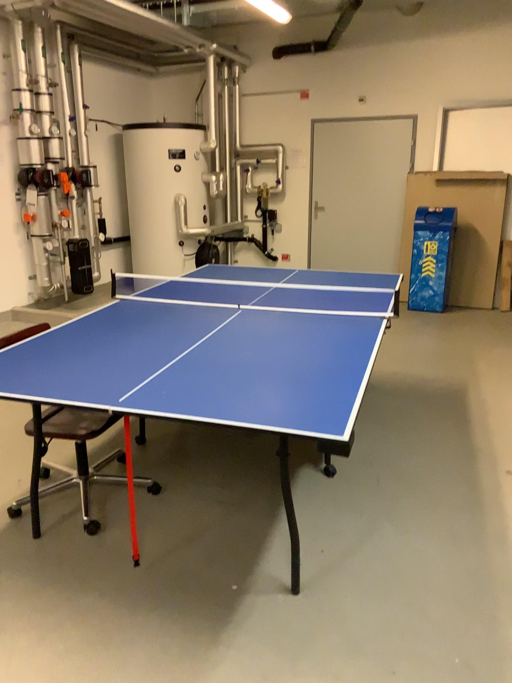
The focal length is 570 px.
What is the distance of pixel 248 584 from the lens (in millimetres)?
2090

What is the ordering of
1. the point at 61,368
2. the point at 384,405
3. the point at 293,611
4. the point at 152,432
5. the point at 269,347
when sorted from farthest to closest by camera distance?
the point at 384,405 → the point at 152,432 → the point at 269,347 → the point at 61,368 → the point at 293,611

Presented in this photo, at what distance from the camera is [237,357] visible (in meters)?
2.23

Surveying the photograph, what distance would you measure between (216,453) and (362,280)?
1354mm

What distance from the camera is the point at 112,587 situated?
6.82 feet

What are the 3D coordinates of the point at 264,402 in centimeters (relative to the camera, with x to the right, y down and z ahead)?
(3, 22, 181)

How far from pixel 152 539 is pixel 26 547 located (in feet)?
1.68

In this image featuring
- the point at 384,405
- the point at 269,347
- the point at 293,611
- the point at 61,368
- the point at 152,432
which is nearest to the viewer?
the point at 293,611

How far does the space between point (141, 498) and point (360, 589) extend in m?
1.07

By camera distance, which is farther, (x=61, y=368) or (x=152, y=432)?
(x=152, y=432)

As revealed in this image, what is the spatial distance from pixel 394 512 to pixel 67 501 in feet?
4.95

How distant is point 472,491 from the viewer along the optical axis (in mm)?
2678

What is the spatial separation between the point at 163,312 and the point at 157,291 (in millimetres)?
315

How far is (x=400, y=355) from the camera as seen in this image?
4594mm

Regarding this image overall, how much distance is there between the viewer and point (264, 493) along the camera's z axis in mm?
2684

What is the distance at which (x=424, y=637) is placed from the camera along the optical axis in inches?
72.4

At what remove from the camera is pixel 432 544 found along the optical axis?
2299mm

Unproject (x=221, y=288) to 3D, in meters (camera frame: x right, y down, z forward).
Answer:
(-0.18, -0.25, 3.11)

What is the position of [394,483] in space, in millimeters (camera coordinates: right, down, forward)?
(679, 723, 2752)

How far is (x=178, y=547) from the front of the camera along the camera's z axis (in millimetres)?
2293

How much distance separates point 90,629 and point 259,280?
184 cm

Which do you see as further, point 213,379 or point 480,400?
point 480,400

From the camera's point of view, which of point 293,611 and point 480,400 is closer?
point 293,611
